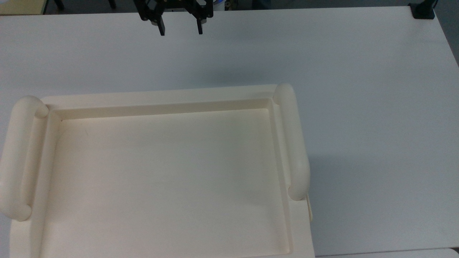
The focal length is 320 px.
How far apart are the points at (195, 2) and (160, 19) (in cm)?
7.9
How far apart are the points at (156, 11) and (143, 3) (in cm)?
2.6
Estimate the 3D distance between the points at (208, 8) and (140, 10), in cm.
12.5
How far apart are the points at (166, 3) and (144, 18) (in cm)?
6.2
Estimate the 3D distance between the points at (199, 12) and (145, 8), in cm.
10.3
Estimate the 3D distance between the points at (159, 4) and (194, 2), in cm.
6.5
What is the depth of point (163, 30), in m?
0.643
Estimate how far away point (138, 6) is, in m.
0.579
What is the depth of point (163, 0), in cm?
55.9
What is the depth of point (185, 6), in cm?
57.5
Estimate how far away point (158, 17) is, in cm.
60.1
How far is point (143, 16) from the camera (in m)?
0.600
